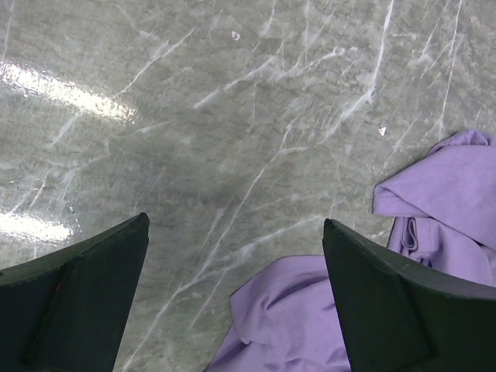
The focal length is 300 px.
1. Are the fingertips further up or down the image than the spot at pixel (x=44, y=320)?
up
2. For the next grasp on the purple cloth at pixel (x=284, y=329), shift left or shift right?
right
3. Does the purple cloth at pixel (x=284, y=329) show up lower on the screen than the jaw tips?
yes
